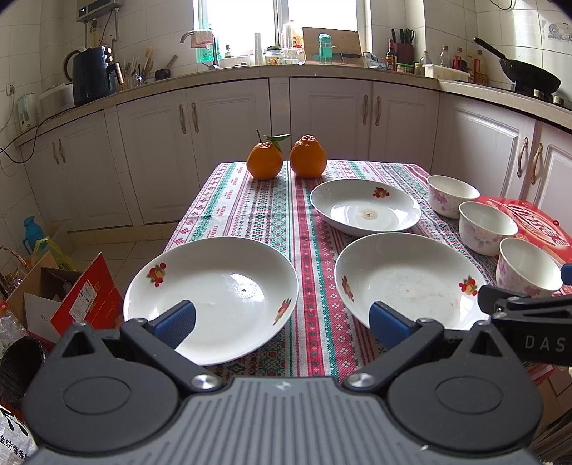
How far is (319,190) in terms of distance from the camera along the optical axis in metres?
0.448

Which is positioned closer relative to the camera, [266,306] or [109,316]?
[266,306]

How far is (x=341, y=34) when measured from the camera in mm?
1224

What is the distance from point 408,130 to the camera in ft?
3.707

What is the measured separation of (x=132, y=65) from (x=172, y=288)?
1659mm

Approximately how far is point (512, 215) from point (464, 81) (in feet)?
3.258

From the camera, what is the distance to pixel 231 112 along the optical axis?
1067 mm

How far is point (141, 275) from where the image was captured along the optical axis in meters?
0.271

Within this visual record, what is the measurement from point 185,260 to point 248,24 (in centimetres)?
168.1

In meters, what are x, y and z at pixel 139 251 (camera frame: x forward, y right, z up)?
(1.322, -0.796, -0.063)

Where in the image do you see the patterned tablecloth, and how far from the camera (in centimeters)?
[304, 222], 41.6 centimeters

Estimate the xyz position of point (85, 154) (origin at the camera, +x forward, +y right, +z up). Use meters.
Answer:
(1.083, -1.059, 0.460)

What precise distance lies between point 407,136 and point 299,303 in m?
1.205

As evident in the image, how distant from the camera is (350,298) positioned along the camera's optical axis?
253 mm

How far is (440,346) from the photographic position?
0.080m

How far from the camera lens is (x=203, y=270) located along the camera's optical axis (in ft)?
1.026

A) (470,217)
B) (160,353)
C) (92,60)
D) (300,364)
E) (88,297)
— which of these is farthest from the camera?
(92,60)

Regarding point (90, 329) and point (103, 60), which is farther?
point (103, 60)
